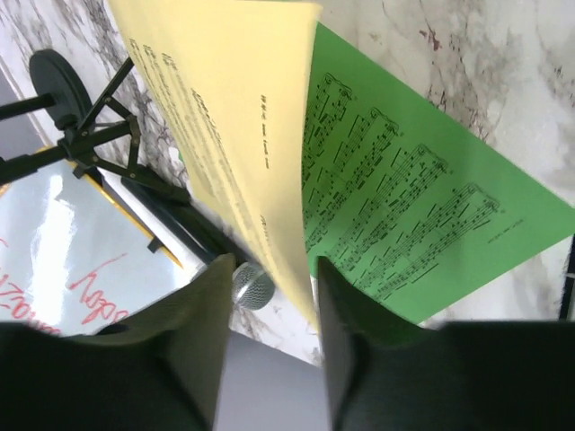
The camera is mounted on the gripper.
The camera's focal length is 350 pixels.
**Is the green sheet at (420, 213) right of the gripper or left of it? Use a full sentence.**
To line up with the green sheet at (420, 213), the gripper must shift right.

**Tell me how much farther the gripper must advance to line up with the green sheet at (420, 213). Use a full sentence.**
Depth-wise, along the approach, the green sheet at (420, 213) lies in front of the fingers by 3.4 inches.

